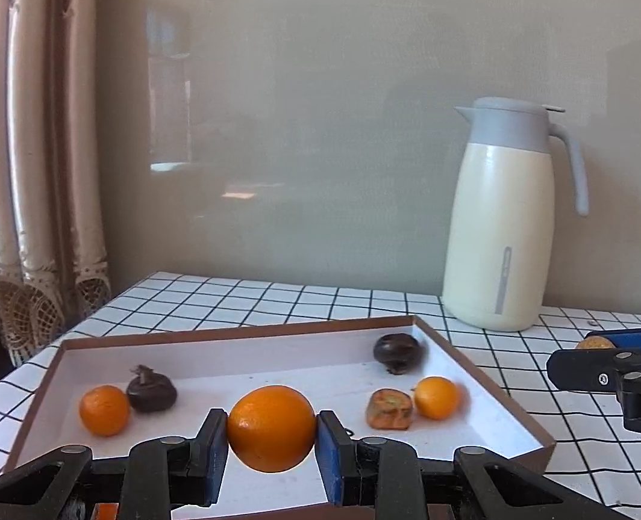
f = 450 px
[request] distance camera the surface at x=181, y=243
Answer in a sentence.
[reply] It's roughly 694 mm from the lens.
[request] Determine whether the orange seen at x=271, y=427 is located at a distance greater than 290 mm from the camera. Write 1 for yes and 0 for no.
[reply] 0
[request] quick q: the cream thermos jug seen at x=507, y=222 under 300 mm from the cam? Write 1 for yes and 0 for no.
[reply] 0
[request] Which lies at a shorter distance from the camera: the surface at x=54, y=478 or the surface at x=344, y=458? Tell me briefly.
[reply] Should be the surface at x=54, y=478.
